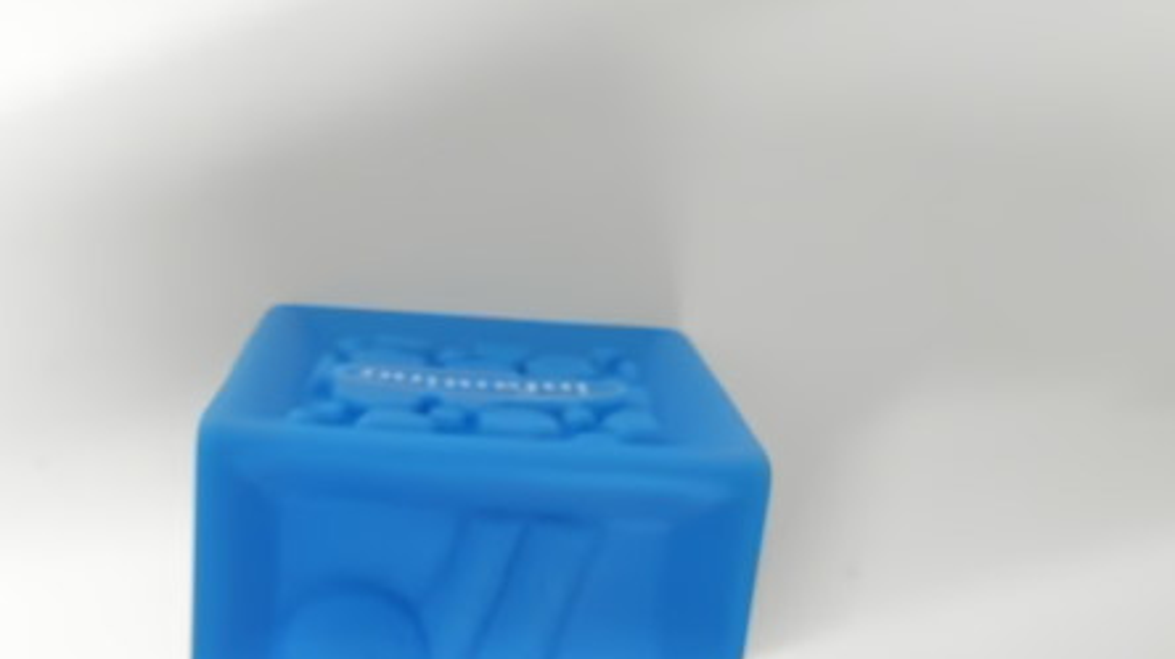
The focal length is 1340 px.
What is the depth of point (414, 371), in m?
0.15
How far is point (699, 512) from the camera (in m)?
0.12
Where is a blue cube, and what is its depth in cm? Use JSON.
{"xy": [482, 527], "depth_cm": 12.7}
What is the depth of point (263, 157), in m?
0.17
